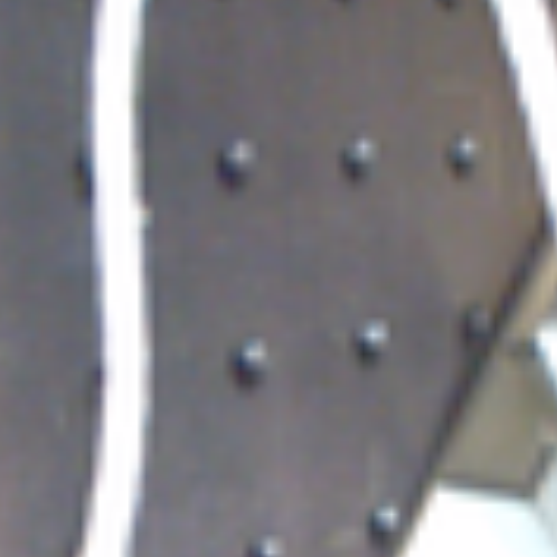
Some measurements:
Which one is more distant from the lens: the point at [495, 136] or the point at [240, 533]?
point at [495, 136]

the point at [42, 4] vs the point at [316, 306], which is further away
point at [316, 306]

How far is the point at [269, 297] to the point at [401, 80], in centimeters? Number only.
4.0

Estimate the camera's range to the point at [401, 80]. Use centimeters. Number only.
17.5

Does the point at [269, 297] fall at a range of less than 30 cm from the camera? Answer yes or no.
Yes.

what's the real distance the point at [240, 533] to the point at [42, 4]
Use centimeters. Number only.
6.9

